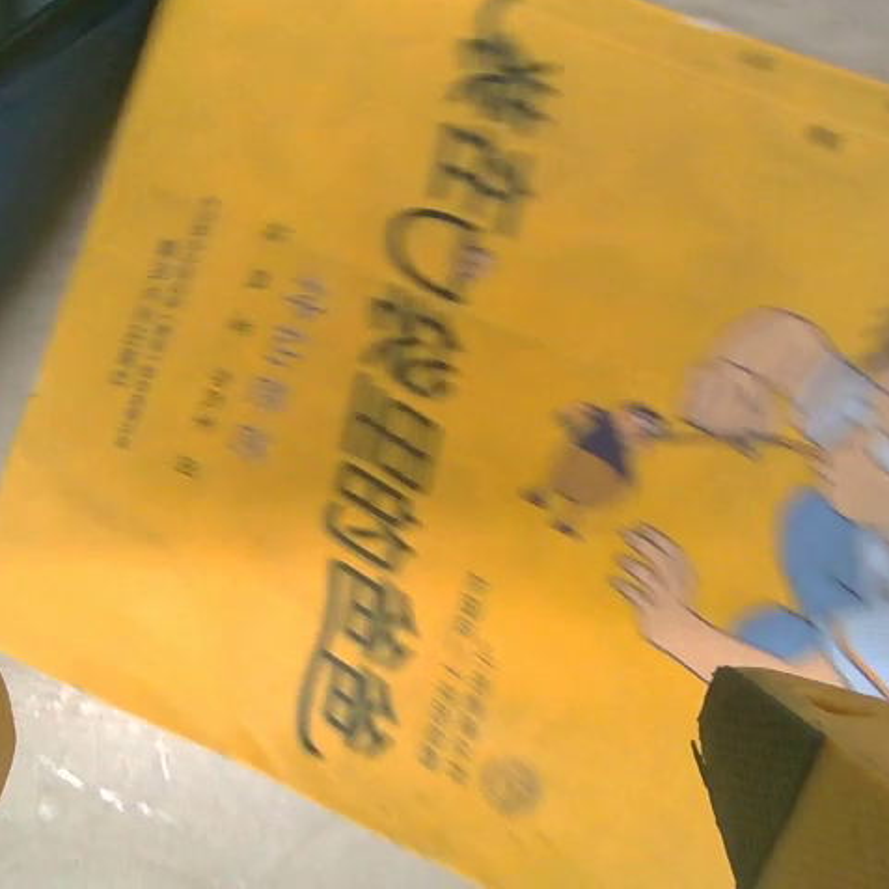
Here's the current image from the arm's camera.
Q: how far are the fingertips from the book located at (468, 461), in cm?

4.6 cm

